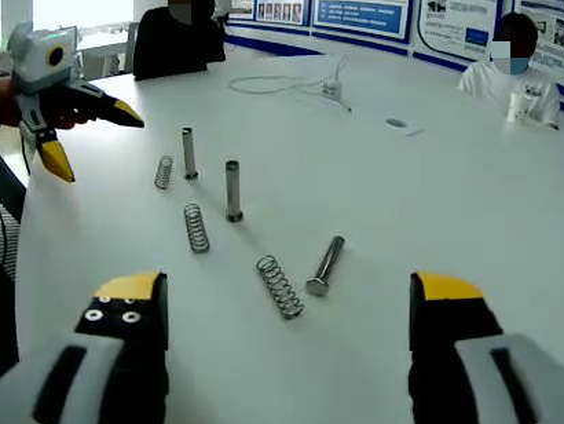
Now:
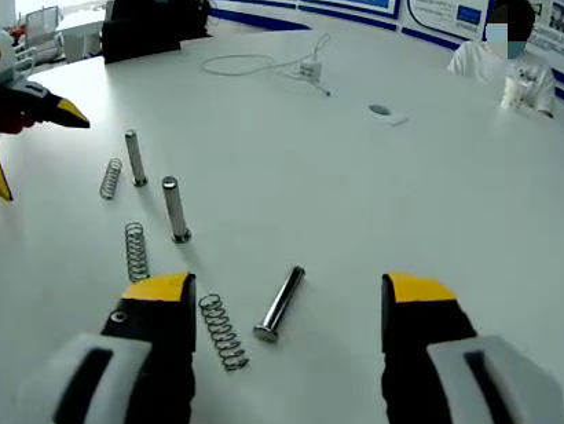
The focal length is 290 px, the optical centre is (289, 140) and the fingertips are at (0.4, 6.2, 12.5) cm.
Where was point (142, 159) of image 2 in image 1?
[194, 155]
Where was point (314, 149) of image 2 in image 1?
[342, 153]
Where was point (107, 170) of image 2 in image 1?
[160, 165]
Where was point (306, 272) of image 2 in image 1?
[345, 242]
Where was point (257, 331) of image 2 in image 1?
[311, 284]
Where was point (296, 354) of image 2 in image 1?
[342, 305]
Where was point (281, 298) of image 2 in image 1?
[329, 259]
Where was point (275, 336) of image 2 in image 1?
[326, 289]
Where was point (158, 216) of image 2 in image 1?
[212, 202]
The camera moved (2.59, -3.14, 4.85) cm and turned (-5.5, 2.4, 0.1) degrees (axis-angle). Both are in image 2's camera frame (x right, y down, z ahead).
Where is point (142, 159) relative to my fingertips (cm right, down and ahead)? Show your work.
Same point in image 1: (194, 155)
Lens distortion: too large to triangulate
Depth by eye ≈ 30.1 cm
Right of the camera ≈ -16.9 cm
Down from the camera ≈ 2.2 cm
Offset = (right, down, depth) - fingertips = (-16.9, 2.2, 30.1) - (0.4, 6.2, 12.5) = (-17.3, -4.0, 17.6) cm
Between the fingers? no
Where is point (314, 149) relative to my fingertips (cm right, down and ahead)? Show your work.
Same point in image 1: (342, 153)
Lens distortion: small
Corrected for the turn = (342, 153) rotated by (5.5, -2.4, -0.1) degrees = (330, 125)
Shift in y = 125 - 149 = -24 px
Pixels from centre = 125 - 140 = -15 px
Depth = (focal length * move down - pixels from centre * move ahead) / shift = (290 * (-3.14) - (-15) * 4.85) / (-24) = (-910.6 - (-72.75)) / (-24) = -837.85 / (-24) = 34.9 cm
Right of the camera = (x - centre x) * depth / focal length = (314 - 289) * 34.9 / 290 = 3.0 cm
Down from the camera = (y - centre y) * depth / focal length = (149 - 140) * 34.9 / 290 = 1.1 cm
Offset = (right, down, depth) - fingertips = (3.0, 1.1, 34.9) - (0.4, 6.2, 12.5) = (2.6, -5.1, 22.4) cm
Between the fingers? no
